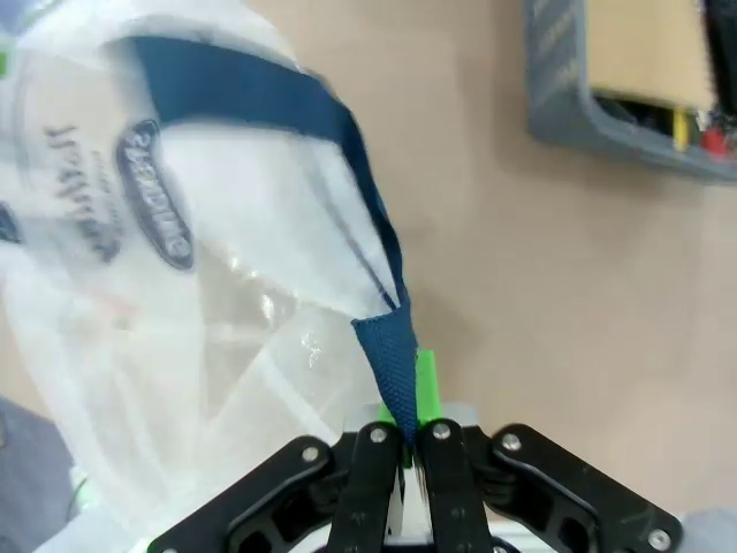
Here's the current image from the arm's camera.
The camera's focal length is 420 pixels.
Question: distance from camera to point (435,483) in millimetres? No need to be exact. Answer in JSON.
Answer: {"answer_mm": 84}

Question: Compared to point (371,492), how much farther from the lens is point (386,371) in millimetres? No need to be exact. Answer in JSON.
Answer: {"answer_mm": 34}

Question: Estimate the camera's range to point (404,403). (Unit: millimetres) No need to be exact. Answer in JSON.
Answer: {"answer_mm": 114}

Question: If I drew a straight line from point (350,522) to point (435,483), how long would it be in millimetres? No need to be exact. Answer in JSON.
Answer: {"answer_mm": 21}

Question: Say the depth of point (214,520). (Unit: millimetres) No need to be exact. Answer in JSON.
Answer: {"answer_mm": 76}

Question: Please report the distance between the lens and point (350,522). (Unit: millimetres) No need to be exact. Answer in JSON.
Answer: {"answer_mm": 76}

